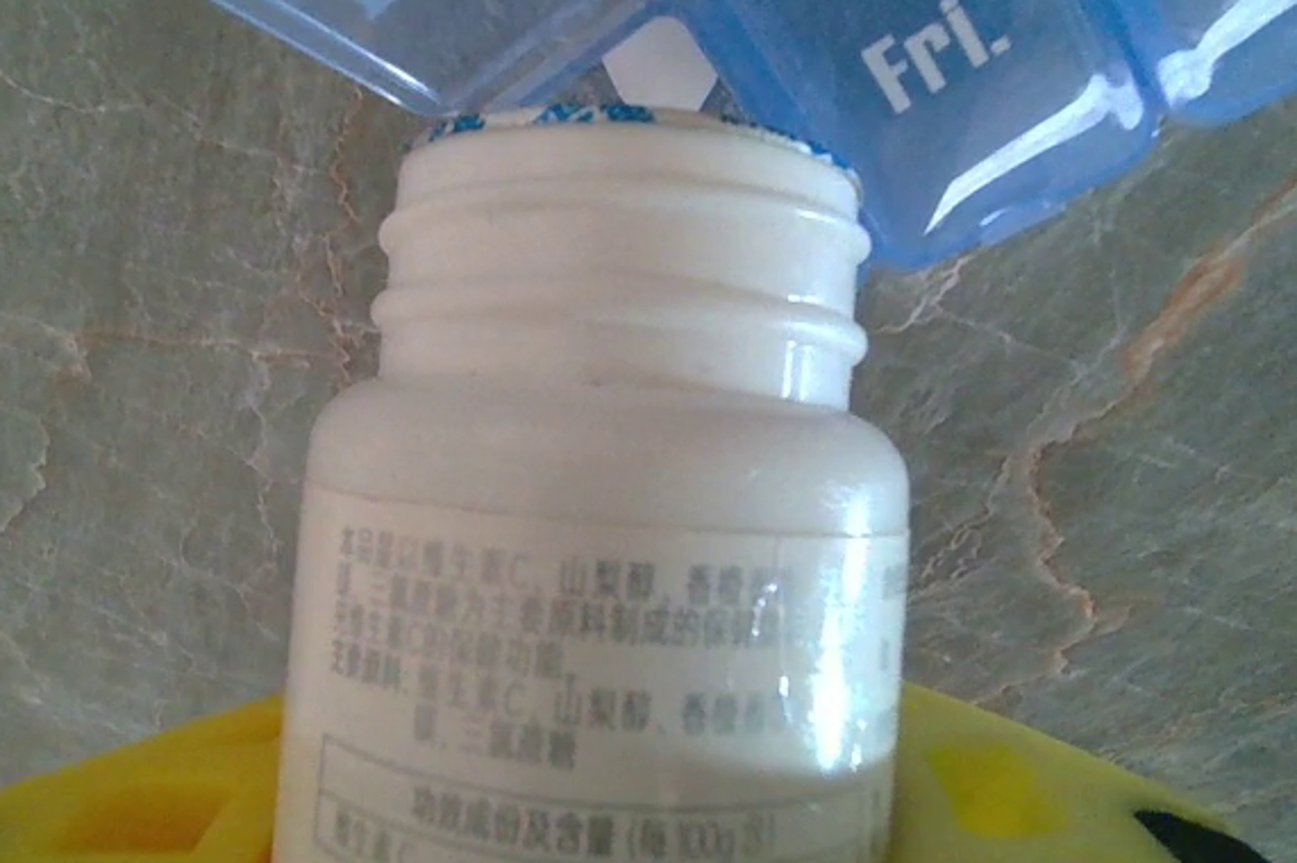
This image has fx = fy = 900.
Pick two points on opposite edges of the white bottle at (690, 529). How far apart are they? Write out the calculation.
Real size ≈ 4.4 cm
Edge pixels: (305, 505), (904, 543)
Size in pixels = √((904 − 305)² + (543 − 505)²) = 600 px
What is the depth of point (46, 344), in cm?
15.9
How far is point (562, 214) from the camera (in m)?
0.060
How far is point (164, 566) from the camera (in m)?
0.199
